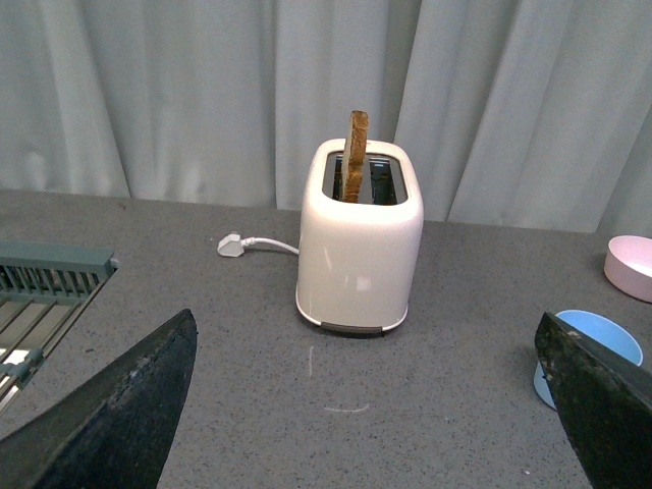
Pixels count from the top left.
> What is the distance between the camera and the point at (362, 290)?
44.0 centimeters
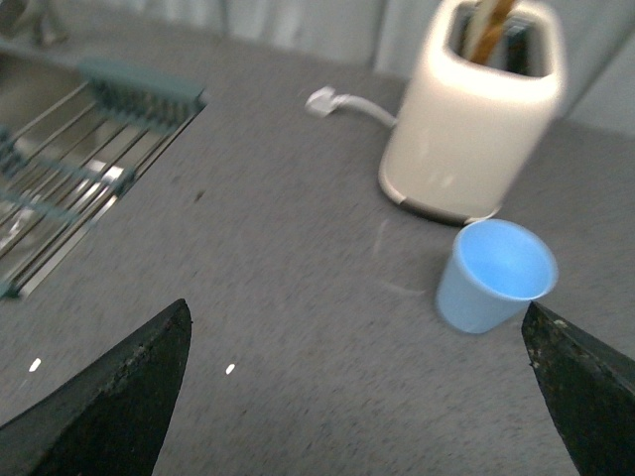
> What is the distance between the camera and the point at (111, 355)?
7.7 centimeters
